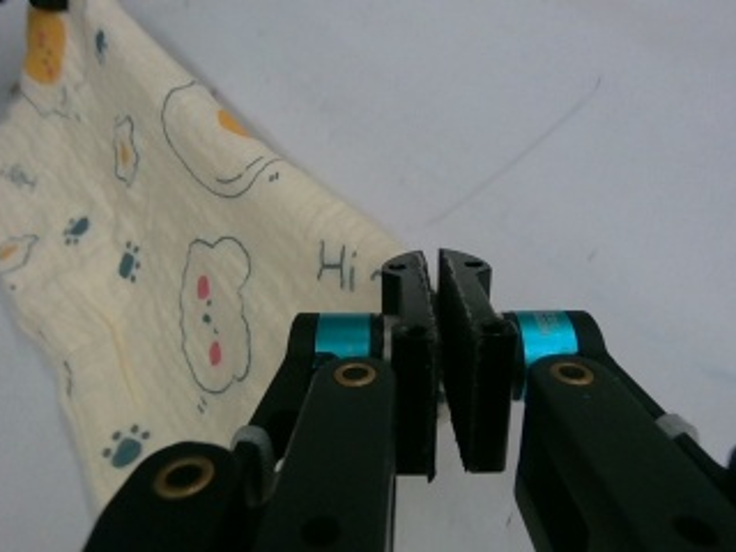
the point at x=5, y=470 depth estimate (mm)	191
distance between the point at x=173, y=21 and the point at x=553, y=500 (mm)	384
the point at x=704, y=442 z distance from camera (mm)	148
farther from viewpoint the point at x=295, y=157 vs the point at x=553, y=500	point at x=295, y=157
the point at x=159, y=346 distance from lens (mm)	206
